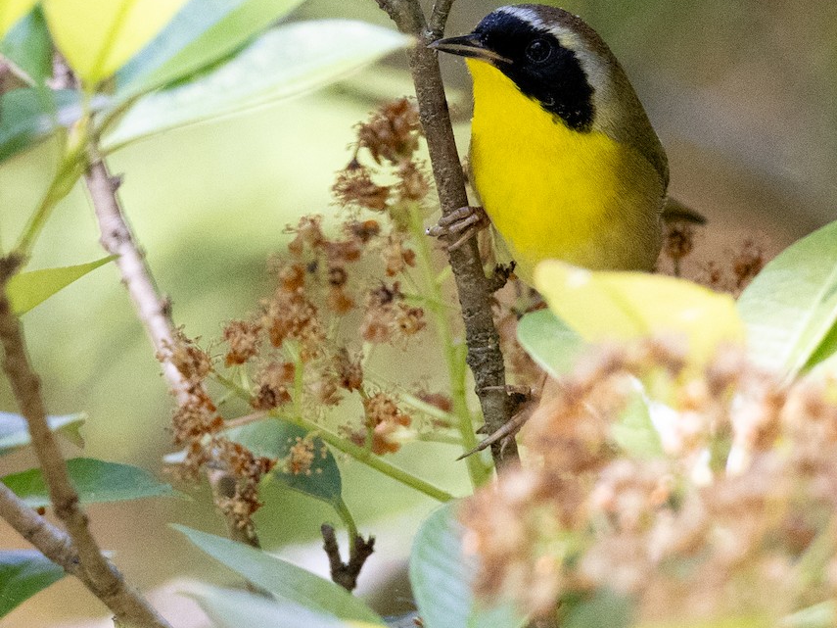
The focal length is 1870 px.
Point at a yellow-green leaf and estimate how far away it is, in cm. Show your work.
Location: (639, 306)
Edge pixels: (535, 284), (742, 327)
Size in the image = sqrt((742 - 535)^2 + (327 - 284)^2) = 211 px
Real size: about 3.8 cm
Depth = focal length * real size / size in the image = 1870 * 3.8 / 211 = 33.7 cm
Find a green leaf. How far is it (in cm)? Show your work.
Location: (260, 75)
Edge pixels: (106, 139), (393, 30)
Size in the image = sqrt((393 - 106)^2 + (139 - 30)^2) = 307 px
Real size: about 5.7 cm
Depth = focal length * real size / size in the image = 1870 * 5.7 / 307 = 34.7 cm
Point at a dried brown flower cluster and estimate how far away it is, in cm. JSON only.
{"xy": [693, 495], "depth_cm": 31.0}
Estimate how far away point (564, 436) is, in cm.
32.1
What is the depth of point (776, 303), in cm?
37.6
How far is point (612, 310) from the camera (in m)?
0.344
